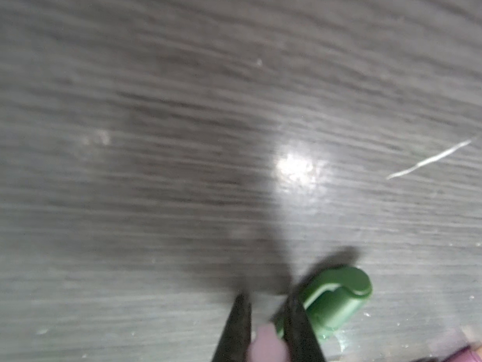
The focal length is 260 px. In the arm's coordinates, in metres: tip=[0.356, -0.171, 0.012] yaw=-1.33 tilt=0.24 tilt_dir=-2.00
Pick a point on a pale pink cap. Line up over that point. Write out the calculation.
Pale pink cap: at (265, 360)
Spot straight below the gripper: (262, 314)
Offset right in the picture: about -0.003 m
Offset up in the picture: about 0.008 m, after correcting for the viewing angle (in raw pixels, the point is below the landing spot)
Picture right, in the arm's axes = (cos(yaw), sin(yaw)) = (cos(-1.33), sin(-1.33)) = (0.238, -0.971)
Picture up, in the arm's axes = (-sin(yaw), cos(yaw)) = (0.971, 0.238)
Move = offset right * picture right + offset up * picture up = -0.003 * (0.238, -0.971) + 0.008 * (0.971, 0.238) = (0.007, 0.005) m
Target = tip + move = (0.356, -0.171) + (0.007, 0.005) = (0.363, -0.166) m
Distance to move = sqrt(0.007^2 + 0.005^2) = 0.009 m
Lined up before the move (within 0.02 m)? 0.009 < 0.02, so yes
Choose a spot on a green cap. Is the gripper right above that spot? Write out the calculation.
Green cap: at (334, 300)
Spot straight below the gripper: (262, 314)
Offset right in the picture: about 0.024 m
Offset up in the picture: about 0.007 m
Picture right, in the arm's axes = (cos(yaw), sin(yaw)) = (cos(-1.33), sin(-1.33)) = (0.238, -0.971)
Picture up, in the arm's axes = (-sin(yaw), cos(yaw)) = (0.971, 0.238)
Move = offset right * picture right + offset up * picture up = 0.024 * (0.238, -0.971) + 0.007 * (0.971, 0.238) = (0.013, -0.022) m
Target = tip + move = (0.356, -0.171) + (0.013, -0.022) = (0.369, -0.193) m
Distance to move = sqrt(0.013^2 + (-0.022)^2) = 0.026 m
Lined up (within 0.02 m)? 0.026 >= 0.02, so no
